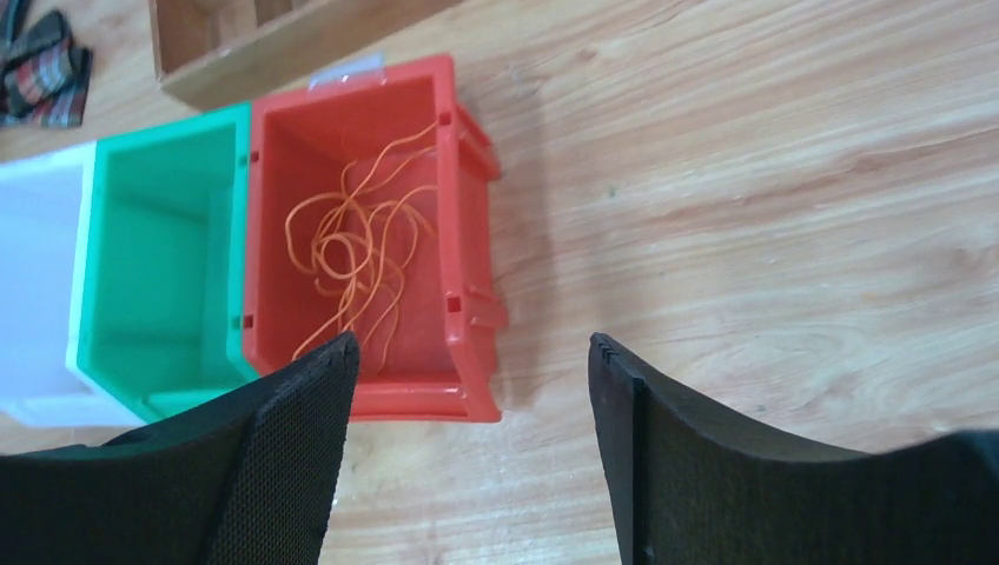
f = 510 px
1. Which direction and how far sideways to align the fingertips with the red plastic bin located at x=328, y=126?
Left: 9.1 centimeters.
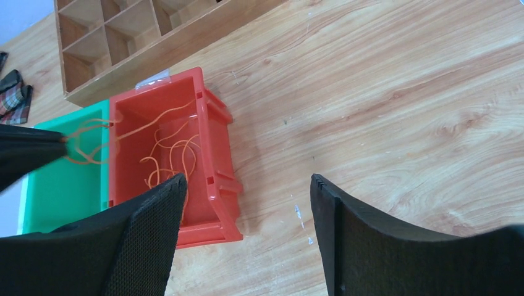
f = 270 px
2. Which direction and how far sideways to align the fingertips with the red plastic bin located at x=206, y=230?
Left: 4.8 centimeters.
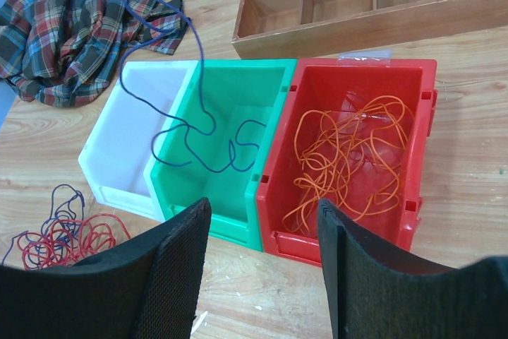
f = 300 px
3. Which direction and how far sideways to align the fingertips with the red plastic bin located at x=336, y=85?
Right: 6.3 centimeters.
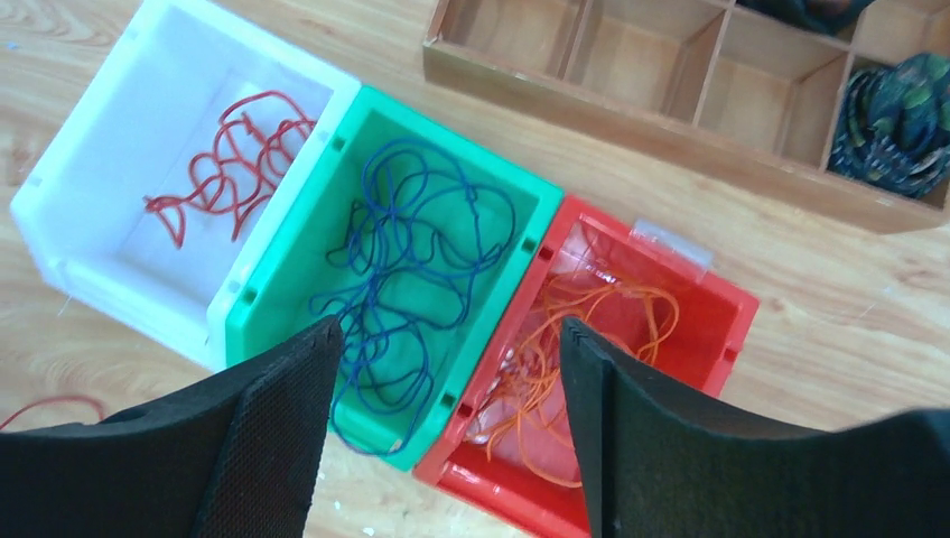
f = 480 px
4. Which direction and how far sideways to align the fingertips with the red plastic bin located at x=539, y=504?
Right: 4.5 centimeters.
